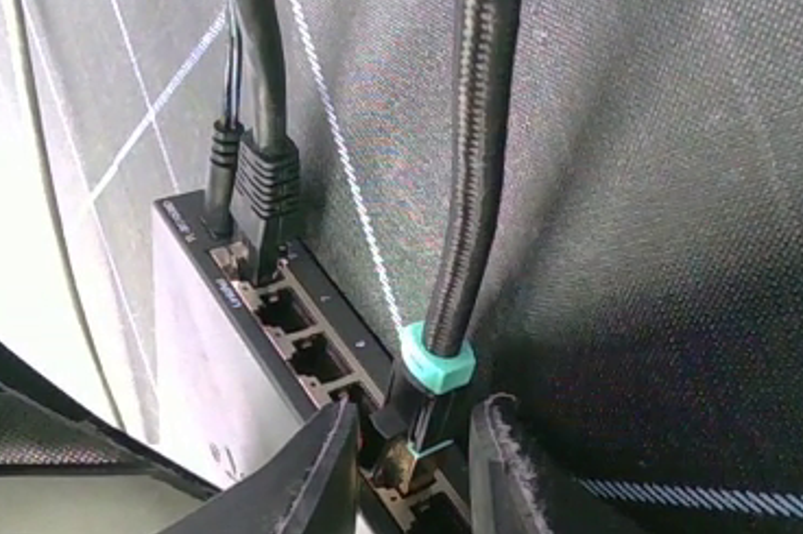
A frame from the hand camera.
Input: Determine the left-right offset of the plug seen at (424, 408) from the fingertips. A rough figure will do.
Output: Right by 2 mm.
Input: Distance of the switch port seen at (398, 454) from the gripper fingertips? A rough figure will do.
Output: 6 mm.
